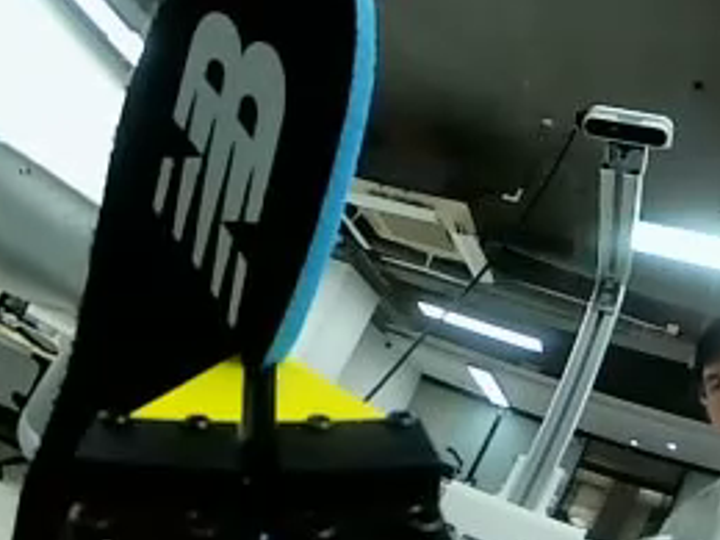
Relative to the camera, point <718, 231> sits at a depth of 344 cm.
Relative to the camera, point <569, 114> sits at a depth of 319 cm.
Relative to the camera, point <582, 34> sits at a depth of 260 cm.
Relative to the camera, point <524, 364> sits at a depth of 566 cm.
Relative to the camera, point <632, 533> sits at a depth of 570 cm.
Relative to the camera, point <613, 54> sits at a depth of 261 cm.
